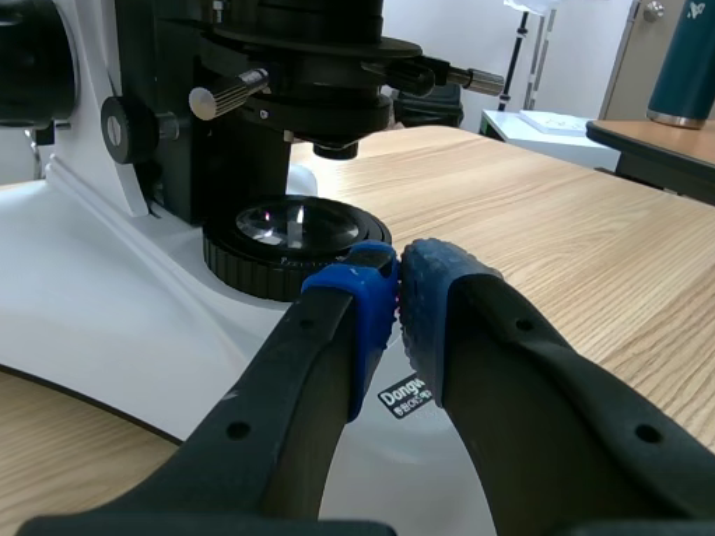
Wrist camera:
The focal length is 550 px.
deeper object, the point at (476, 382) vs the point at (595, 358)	point at (595, 358)
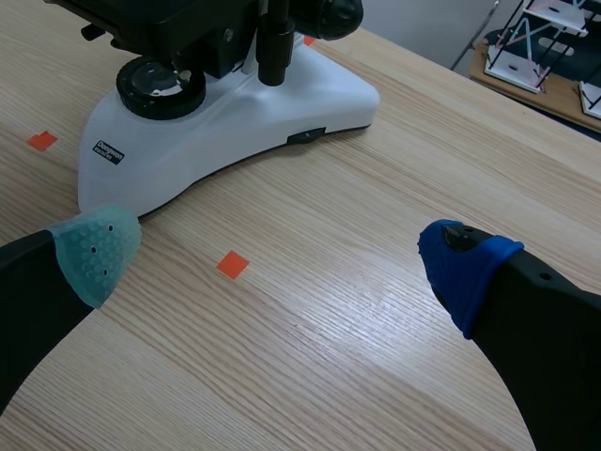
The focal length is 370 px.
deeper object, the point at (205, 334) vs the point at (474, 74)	point at (474, 74)
